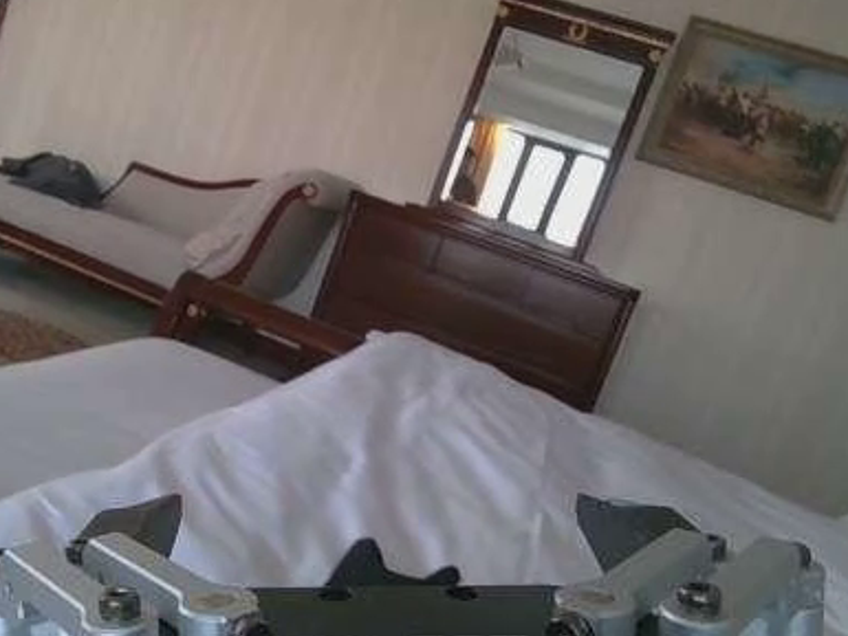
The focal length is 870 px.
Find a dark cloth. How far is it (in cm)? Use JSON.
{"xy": [62, 179], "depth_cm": 375.4}
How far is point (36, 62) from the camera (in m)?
4.12
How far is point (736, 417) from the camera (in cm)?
347.3
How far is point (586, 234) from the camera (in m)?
3.54
